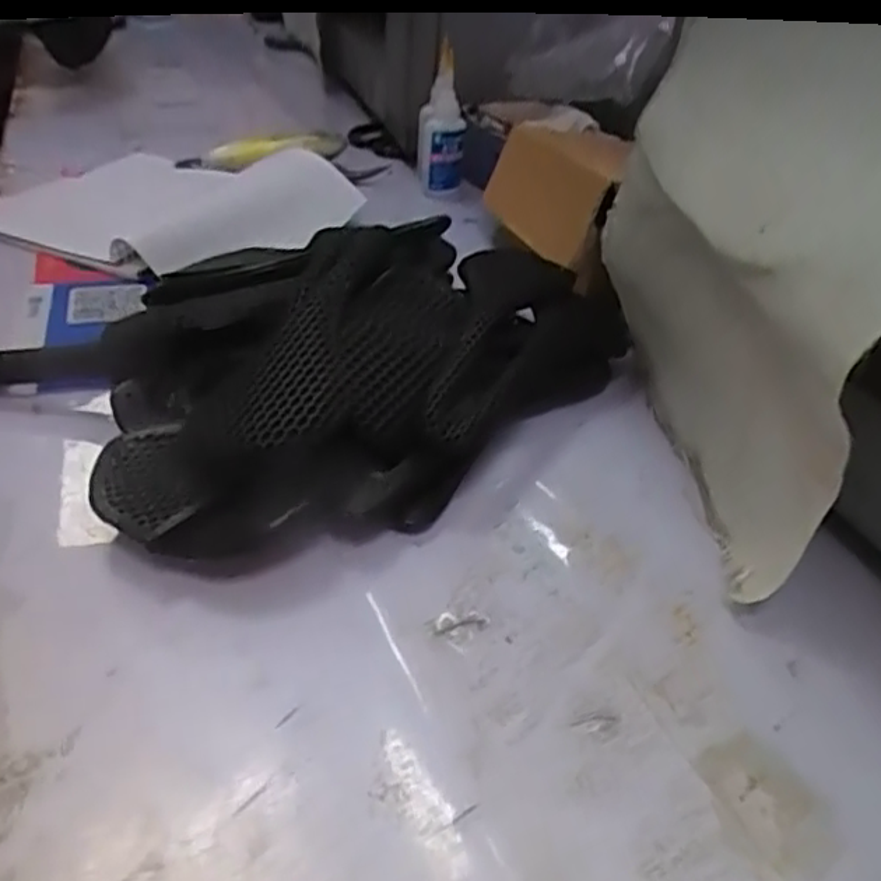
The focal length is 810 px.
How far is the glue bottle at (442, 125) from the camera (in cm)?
77.8
